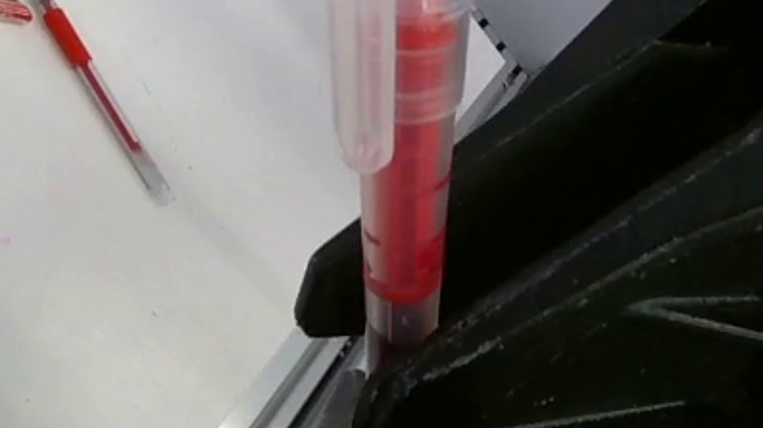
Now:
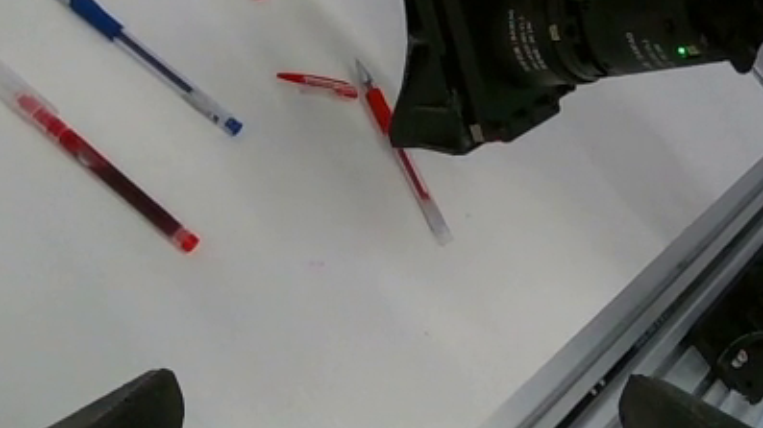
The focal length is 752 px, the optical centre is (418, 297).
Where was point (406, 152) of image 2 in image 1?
[106, 93]
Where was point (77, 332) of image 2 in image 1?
out of view
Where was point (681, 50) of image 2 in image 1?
moved
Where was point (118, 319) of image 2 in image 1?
out of view
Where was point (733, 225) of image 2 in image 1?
hidden
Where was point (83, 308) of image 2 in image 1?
out of view
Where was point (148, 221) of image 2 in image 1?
out of view
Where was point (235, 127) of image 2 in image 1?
out of view
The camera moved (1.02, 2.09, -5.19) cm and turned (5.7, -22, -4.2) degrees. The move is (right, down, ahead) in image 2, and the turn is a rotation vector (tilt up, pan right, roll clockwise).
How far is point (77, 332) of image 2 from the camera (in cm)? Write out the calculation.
Same point in image 1: out of view, so can't triangulate
Depth by eye: about 34.8 cm
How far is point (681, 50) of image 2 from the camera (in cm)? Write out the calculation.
Same point in image 1: it moved, so can't triangulate
Depth by eye: about 29.8 cm
